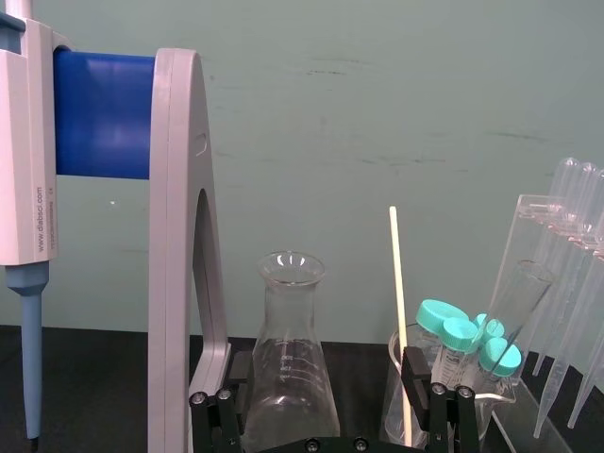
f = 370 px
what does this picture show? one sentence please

a gripper's black fingers in front of some lab gear on a black surface, including a glass flask, a pipette on a stand, a beaker of tubes and some plastic droppers.

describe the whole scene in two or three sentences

lab equipment sits on a black surface in front of a plain grey-green wall with a few dark scuffs. on the left a pipette hangs on a grey and blue stand, with an empty glass flask next to it, and on the right there's a beaker holding teal-capped tubes and a thin pale stick, plus a clear rack of plastic droppers. the black fingers of a gripper poke in from the bottom.

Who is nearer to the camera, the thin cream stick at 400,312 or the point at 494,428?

I'd say the thin cream stick at 400,312.

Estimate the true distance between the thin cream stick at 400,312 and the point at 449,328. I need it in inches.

My estimate is 1.7 inches.

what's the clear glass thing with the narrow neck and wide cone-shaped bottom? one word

flask

